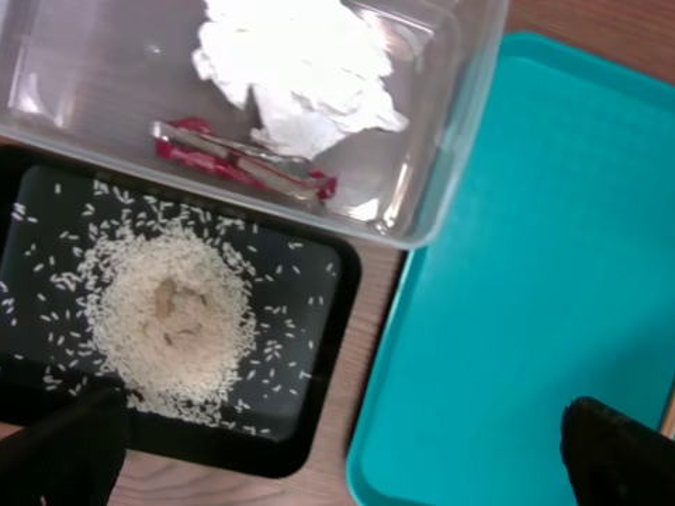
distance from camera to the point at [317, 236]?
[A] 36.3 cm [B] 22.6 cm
A
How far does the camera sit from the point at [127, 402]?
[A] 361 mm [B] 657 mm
A
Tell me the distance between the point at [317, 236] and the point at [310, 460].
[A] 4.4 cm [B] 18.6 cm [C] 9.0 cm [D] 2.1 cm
B
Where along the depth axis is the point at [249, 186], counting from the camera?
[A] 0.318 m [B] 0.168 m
A
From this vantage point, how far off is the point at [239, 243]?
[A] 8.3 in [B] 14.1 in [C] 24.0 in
B
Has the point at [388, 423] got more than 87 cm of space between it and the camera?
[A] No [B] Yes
A
